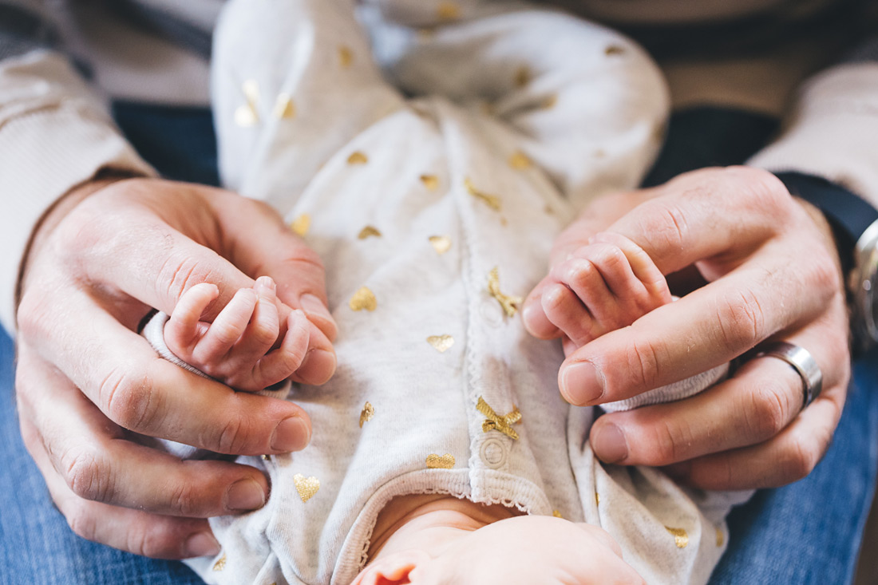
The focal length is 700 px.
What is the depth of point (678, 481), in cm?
20.6
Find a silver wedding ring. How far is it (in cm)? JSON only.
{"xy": [797, 365], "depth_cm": 19.7}
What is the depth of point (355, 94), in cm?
26.2
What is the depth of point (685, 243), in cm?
19.0
